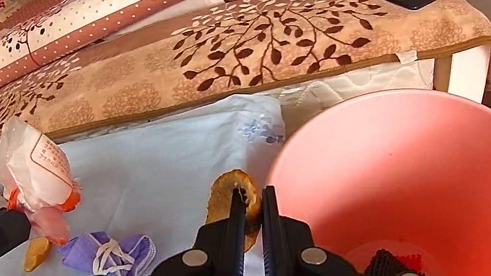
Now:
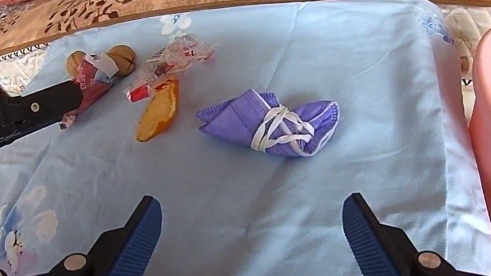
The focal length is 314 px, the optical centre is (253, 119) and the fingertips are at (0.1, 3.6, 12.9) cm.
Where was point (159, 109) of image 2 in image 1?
[38, 244]
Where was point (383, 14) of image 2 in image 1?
[210, 128]
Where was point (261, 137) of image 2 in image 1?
[97, 268]
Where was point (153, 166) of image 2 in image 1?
out of view
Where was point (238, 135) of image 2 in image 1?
[84, 266]
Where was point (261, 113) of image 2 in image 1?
[94, 250]
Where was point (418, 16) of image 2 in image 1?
[240, 124]
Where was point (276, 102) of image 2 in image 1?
[106, 238]
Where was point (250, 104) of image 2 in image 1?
[86, 243]
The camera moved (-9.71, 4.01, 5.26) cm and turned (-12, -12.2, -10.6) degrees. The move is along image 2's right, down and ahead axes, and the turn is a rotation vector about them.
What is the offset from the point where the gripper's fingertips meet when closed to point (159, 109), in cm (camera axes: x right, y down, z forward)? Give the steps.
Match in image 1: (38, 244)
Lens distortion: too large to triangulate
Estimated depth ≈ 25.0 cm
Right of the camera ≈ -7.8 cm
Down from the camera ≈ -0.8 cm
Offset = (right, down, depth) − fingertips = (-7.8, -0.8, 25.0) − (0.1, 3.6, 12.9) = (-7.9, -4.4, 12.1) cm
If I closed now, would that point be between the fingertips? no
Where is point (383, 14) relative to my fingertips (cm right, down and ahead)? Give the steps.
Match in image 1: (210, 128)
Lens distortion: too large to triangulate
Estimated depth ≈ 27.4 cm
Right of the camera ≈ 12.6 cm
Down from the camera ≈ -10.2 cm
Offset = (right, down, depth) − fingertips = (12.6, -10.2, 27.4) − (0.1, 3.6, 12.9) = (12.5, -13.8, 14.5) cm
If I closed now, would that point be between the fingertips? no
